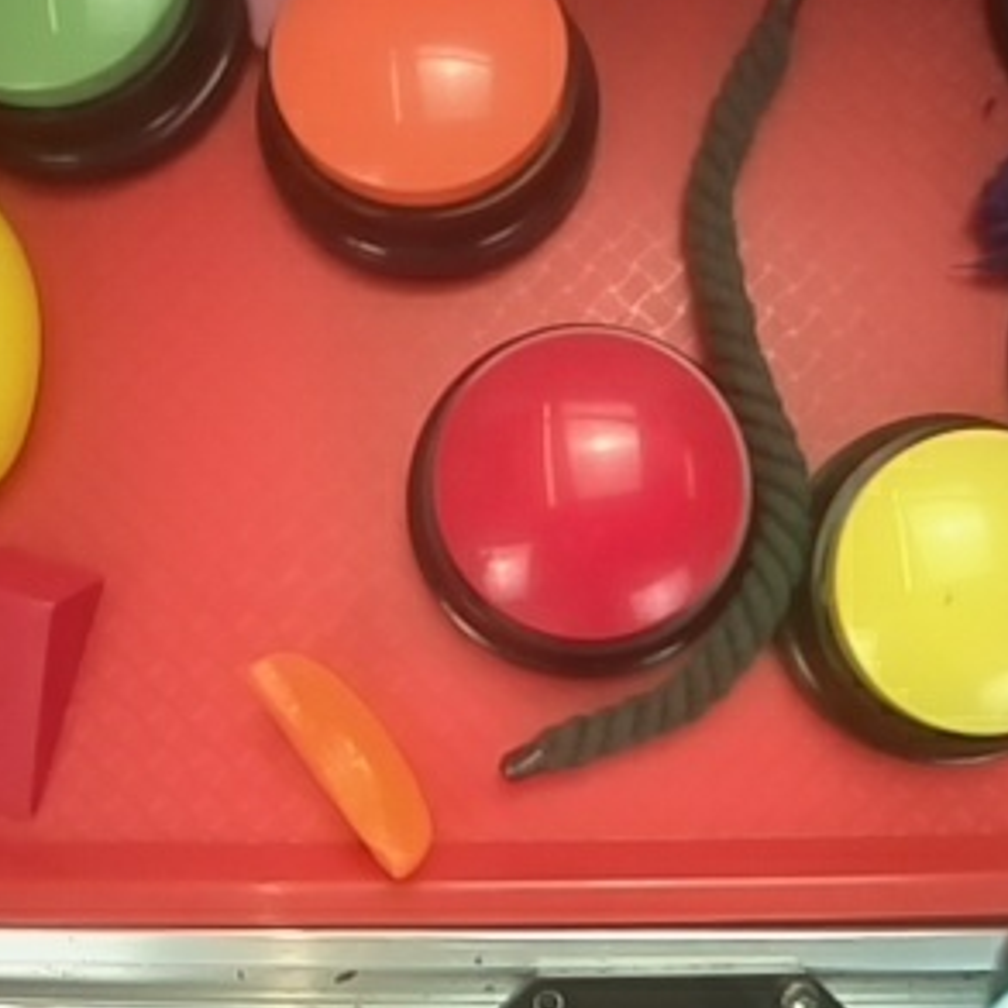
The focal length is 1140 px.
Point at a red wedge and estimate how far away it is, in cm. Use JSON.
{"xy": [8, 679], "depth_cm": 27.1}
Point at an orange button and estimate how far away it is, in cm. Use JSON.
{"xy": [421, 70], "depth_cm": 25.8}
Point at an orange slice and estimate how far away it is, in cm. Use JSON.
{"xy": [349, 758], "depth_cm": 26.3}
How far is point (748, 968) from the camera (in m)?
0.282
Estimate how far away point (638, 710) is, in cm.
28.4
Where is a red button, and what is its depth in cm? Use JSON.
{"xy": [583, 486], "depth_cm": 25.4}
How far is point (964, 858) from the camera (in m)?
0.285
